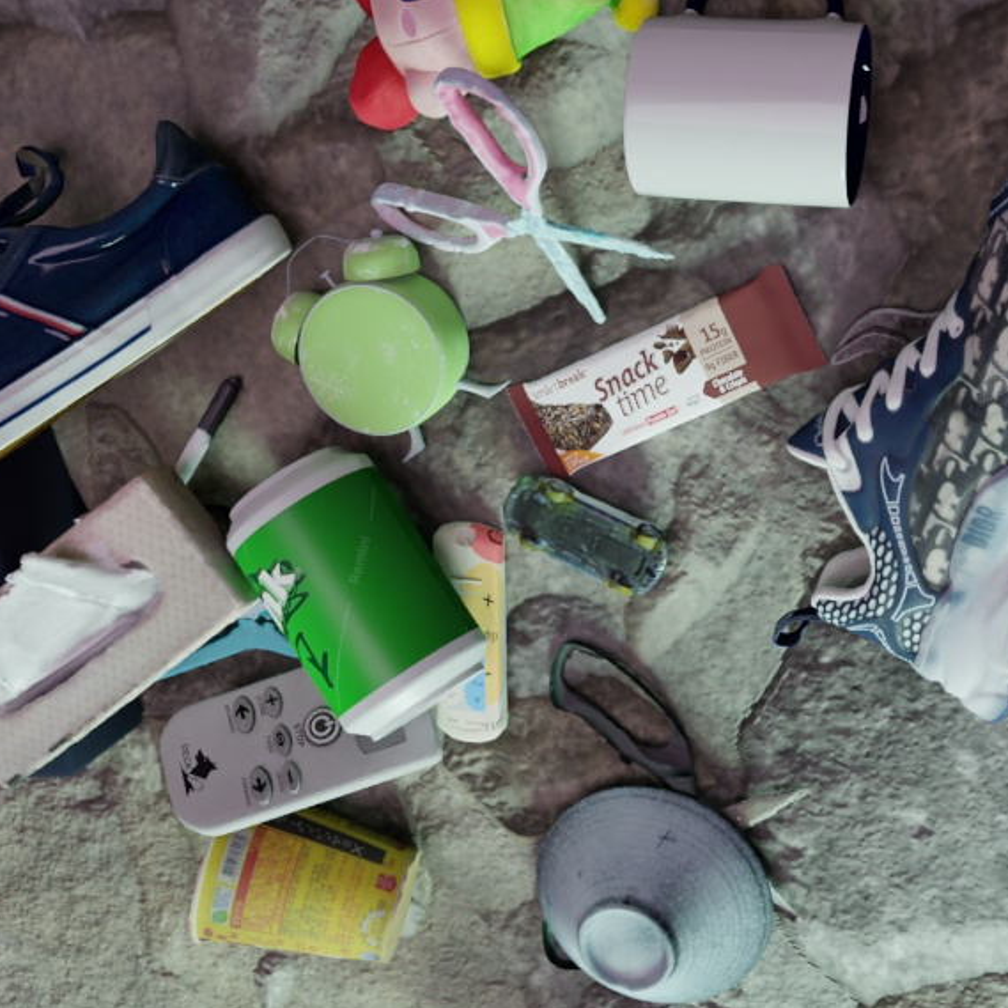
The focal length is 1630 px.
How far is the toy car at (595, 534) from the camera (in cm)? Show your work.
Edge pixels: (507, 494), (664, 572)
True size across the view ≈ 9.1 cm
Apparent size = √((664 - 507)² + (572 - 494)²) = 175 px
Distance from the camera = focal length · true size / apparent size = 1630 · 9.1 / 175 = 84.8 cm
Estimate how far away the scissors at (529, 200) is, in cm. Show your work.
Edge pixels: (455, 67), (653, 259)
True size across the view ≈ 13.0 cm
Apparent size = √((653 - 455)² + (259 - 67)²) = 276 px
Distance from the camera = focal length · true size / apparent size = 1630 · 13.0 / 276 = 76.8 cm
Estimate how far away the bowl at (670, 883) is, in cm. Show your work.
Edge pixels: (536, 894), (772, 894)
True size across the view ≈ 12.8 cm
Apparent size = 772 - 536 = 236 px
Distance from the camera = focal length · true size / apparent size = 1630 · 12.8 / 236 = 88.4 cm
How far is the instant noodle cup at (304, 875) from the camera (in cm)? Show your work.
Edge pixels: (196, 884), (412, 884)
True size across the view ≈ 12.5 cm
Apparent size = 412 - 196 = 216 px
Distance from the camera = focal length · true size / apparent size = 1630 · 12.5 / 216 = 94.3 cm
